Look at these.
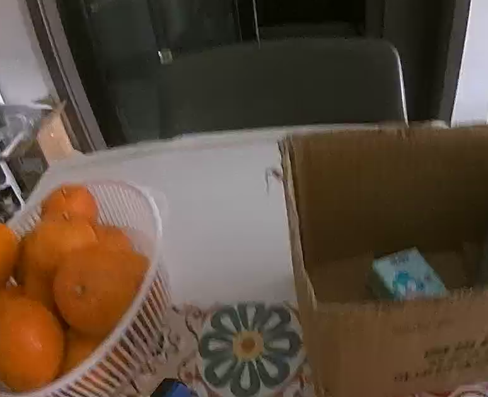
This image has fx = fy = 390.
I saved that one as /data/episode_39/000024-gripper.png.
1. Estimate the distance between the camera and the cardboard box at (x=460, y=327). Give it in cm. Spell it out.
Seventeen centimetres
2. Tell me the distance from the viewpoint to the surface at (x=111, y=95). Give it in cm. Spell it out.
One hundred sixty-three centimetres
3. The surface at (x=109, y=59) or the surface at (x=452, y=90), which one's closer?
The surface at (x=452, y=90)
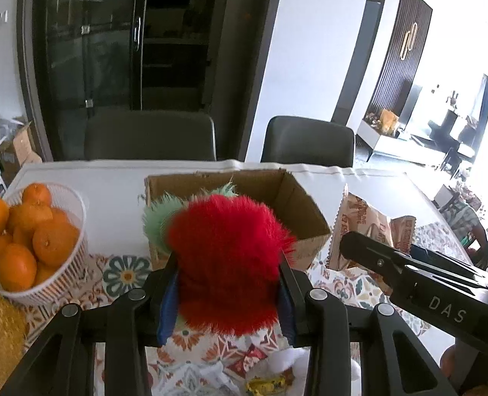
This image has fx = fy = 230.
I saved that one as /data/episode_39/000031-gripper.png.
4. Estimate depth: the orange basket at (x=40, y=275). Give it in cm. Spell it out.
Twenty-three centimetres
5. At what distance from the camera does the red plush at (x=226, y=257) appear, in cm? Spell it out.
Nine centimetres
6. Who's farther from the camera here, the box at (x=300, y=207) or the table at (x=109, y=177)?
The table
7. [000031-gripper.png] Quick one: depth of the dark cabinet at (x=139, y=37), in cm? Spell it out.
One hundred centimetres
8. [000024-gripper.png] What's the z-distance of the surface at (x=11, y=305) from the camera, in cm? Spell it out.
Twenty-six centimetres
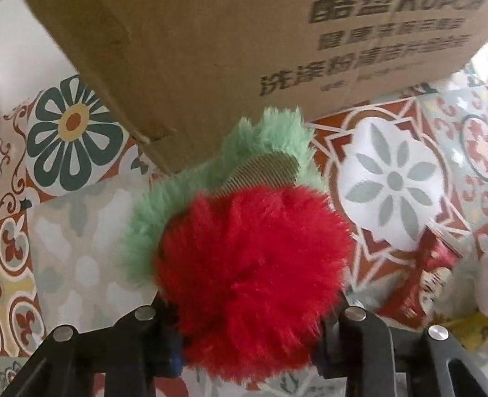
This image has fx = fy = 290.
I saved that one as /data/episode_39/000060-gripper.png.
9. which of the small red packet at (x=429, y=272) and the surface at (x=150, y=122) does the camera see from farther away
The small red packet at (x=429, y=272)
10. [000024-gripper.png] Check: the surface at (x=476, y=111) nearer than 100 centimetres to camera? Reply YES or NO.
NO
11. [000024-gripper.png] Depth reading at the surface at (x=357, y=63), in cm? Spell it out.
Fifty-two centimetres
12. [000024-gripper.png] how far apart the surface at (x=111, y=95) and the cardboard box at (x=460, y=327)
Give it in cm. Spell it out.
One hundred seventy-one centimetres
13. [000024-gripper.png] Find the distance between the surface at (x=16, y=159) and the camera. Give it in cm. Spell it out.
One hundred fifty centimetres
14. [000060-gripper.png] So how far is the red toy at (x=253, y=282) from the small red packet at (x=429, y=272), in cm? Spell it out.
Eleven centimetres
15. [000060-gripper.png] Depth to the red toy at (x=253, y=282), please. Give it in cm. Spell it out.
Seven centimetres
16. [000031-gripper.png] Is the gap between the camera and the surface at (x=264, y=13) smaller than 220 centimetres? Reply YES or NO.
YES
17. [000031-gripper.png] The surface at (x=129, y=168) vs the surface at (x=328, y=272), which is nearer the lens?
The surface at (x=328, y=272)
